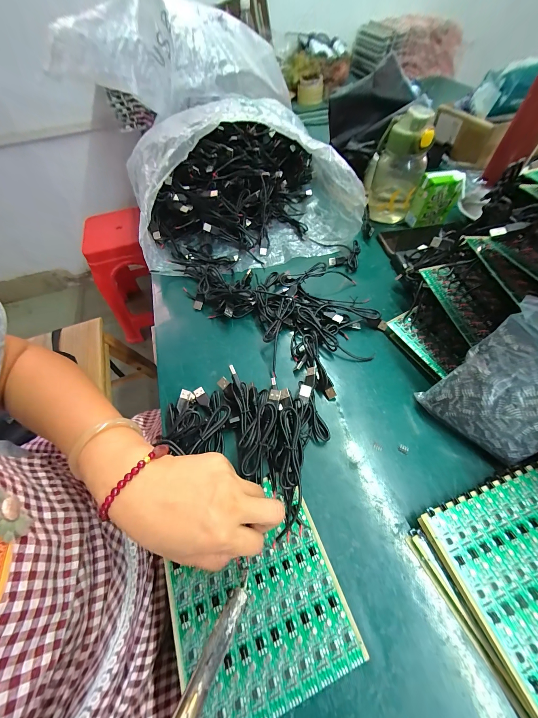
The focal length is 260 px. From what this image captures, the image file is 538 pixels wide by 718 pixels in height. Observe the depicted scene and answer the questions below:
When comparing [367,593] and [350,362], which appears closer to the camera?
[367,593]

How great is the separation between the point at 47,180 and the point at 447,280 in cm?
154.8

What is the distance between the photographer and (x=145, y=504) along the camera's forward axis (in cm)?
19.3

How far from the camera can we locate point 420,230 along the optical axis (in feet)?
1.675

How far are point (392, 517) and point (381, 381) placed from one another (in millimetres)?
156

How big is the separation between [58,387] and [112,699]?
31.1 centimetres

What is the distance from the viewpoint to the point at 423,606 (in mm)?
224

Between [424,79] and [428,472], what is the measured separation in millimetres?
1700

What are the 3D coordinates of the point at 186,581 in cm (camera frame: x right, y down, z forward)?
(-7.4, 20.0, 23.2)

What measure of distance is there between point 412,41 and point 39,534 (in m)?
1.769

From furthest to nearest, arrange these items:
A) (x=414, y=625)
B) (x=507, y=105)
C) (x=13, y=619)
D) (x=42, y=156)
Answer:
(x=42, y=156), (x=507, y=105), (x=414, y=625), (x=13, y=619)

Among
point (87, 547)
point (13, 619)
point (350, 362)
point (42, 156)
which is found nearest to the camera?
point (13, 619)

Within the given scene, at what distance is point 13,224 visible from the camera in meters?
1.214

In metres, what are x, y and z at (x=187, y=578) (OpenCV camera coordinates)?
(-0.073, 0.198, 0.233)

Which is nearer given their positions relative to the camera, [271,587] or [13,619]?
[13,619]

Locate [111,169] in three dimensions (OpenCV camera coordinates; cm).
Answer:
(-64.8, -77.6, 105.9)

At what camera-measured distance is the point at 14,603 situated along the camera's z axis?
162 mm

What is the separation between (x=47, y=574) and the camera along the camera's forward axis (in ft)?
0.619

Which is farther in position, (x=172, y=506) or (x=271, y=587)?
(x=271, y=587)

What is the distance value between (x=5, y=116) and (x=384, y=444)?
157.3cm

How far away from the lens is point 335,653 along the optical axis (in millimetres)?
208

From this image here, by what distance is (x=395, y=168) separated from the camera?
0.489m

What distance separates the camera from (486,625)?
205 millimetres
